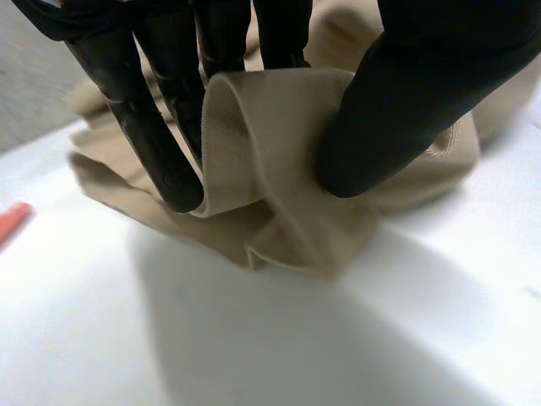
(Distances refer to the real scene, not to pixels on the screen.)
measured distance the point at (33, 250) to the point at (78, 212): 3.5 centimetres
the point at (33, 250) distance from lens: 19.7 centimetres
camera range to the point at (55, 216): 22.4 centimetres
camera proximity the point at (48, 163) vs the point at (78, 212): the point at (78, 212)
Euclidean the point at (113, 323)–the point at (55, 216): 12.6 centimetres
